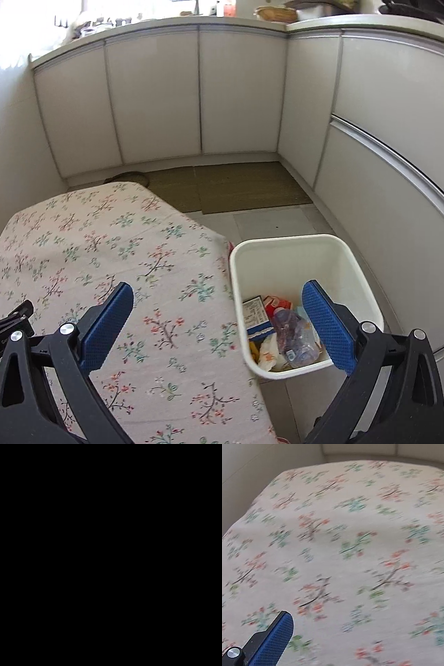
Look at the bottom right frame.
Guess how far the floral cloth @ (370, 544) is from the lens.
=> 0.245 m.
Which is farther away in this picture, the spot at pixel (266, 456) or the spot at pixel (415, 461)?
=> The spot at pixel (415, 461).
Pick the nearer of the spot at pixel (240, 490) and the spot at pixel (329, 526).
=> The spot at pixel (329, 526).
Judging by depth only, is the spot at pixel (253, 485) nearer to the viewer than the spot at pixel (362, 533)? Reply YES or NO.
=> NO.
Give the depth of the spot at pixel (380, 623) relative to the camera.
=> 0.182 m.
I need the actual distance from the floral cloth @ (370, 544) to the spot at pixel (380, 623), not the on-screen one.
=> 0.107 m.
